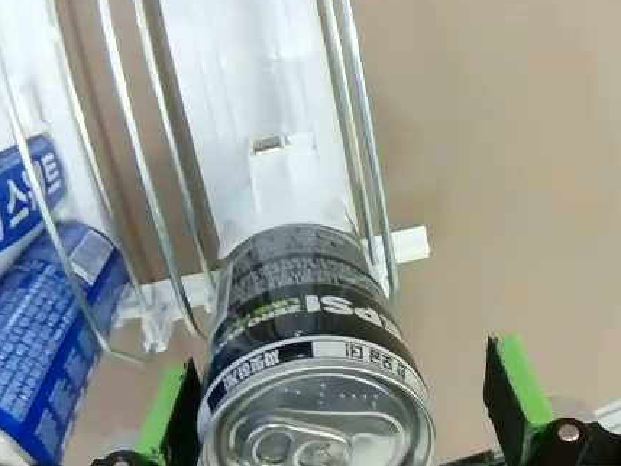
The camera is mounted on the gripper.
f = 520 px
The spot at pixel (463, 185) nearer to the lens than the spot at pixel (87, 346)?
A) Yes B) No
B
What's the depth to the spot at pixel (177, 138)?
A) 0.156 metres B) 0.227 metres
B
Please report the distance between the lens and the spot at pixel (407, 128).
A) 0.237 metres B) 0.165 metres
A
